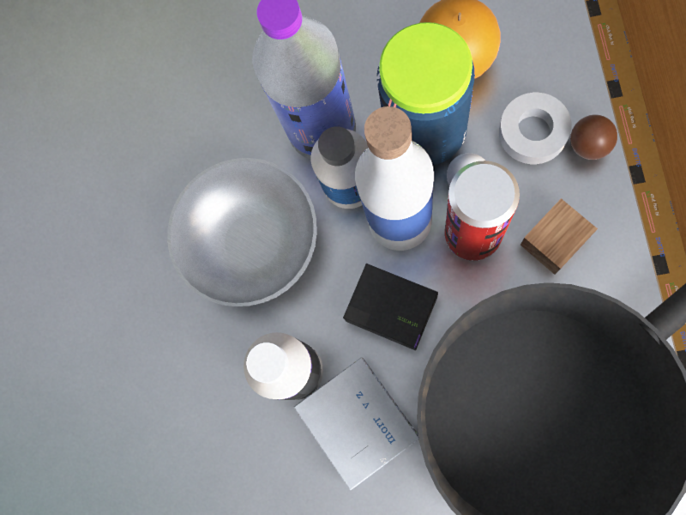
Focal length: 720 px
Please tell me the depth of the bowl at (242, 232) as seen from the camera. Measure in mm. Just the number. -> 698
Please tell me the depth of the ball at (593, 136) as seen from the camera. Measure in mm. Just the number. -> 642
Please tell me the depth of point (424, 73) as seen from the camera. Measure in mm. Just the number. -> 567
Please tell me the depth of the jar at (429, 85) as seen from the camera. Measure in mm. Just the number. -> 564
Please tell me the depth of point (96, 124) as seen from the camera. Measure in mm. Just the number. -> 743
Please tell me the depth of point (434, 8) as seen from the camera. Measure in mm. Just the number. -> 659
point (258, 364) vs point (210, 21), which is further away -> point (210, 21)
